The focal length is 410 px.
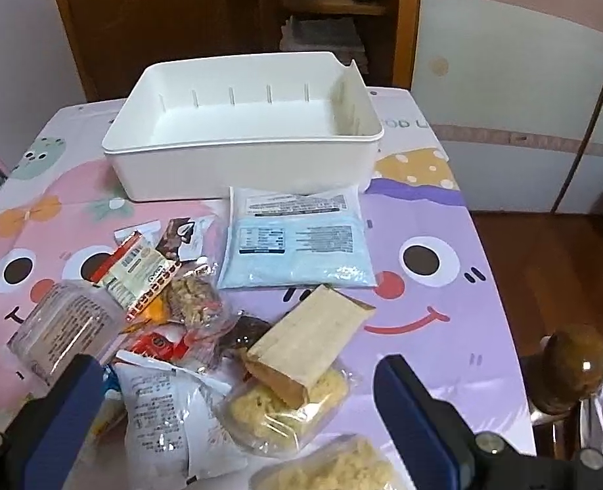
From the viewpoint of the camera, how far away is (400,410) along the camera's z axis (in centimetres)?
9.7

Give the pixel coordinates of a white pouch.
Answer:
(165, 425)

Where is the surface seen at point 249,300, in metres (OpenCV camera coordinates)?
(-0.048, 0.052, 0.372)

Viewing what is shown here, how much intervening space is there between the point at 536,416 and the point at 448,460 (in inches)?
22.27

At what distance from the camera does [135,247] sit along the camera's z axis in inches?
14.39

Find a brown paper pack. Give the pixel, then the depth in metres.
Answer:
[305,346], 0.301 metres

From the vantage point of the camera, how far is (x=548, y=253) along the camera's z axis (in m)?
1.333

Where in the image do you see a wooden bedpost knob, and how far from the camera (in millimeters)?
(575, 363), 434 millimeters

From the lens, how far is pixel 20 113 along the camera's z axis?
43.90 inches

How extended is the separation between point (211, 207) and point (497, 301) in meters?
0.333

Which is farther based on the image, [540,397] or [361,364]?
[540,397]

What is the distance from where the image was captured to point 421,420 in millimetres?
86

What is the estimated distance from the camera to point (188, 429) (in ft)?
0.793

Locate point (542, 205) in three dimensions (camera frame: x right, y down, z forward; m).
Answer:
(0.979, -0.156, 1.406)

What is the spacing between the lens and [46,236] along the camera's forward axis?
16.71 inches

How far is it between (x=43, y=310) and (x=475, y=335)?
40.2 cm

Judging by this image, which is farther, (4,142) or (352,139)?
(4,142)

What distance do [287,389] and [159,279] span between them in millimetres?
150

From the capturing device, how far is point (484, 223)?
1417 millimetres

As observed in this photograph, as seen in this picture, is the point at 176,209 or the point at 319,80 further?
the point at 319,80
